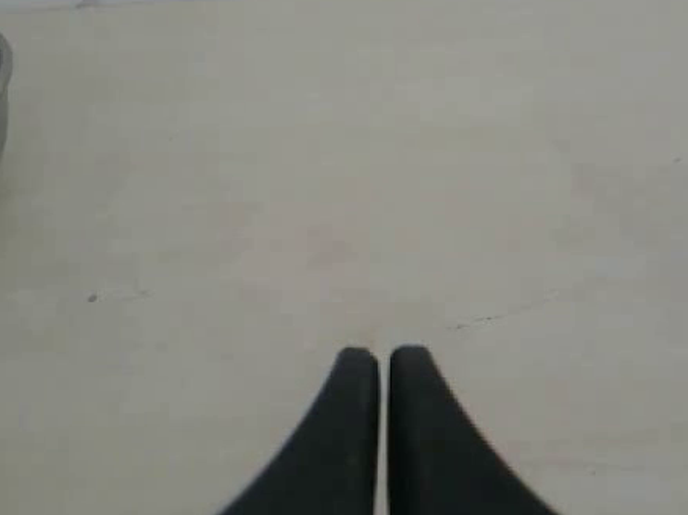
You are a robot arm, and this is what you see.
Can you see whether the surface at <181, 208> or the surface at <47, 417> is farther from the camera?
the surface at <181, 208>
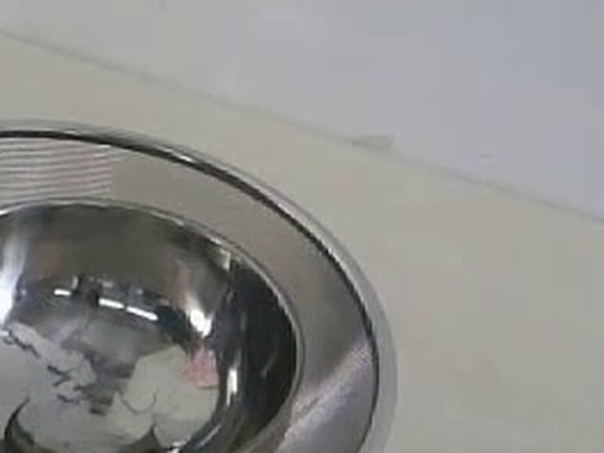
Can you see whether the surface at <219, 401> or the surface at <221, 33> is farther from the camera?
the surface at <221, 33>
